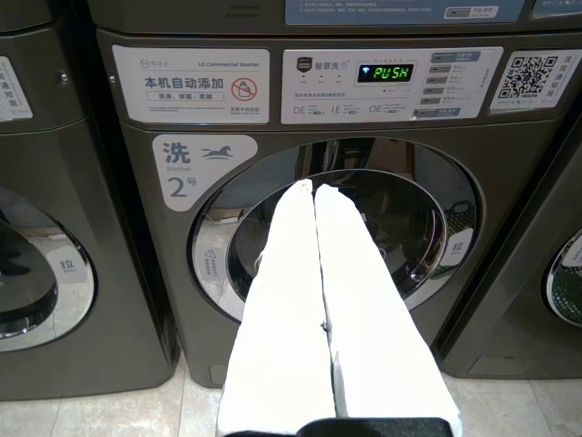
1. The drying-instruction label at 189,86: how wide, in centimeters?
~10.0 cm
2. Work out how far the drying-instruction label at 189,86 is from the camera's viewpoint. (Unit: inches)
~22.1 in
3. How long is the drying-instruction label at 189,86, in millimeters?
~188 mm
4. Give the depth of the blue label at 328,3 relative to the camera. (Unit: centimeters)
~49.1 cm
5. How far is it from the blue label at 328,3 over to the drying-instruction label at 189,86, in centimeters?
~19.4 cm
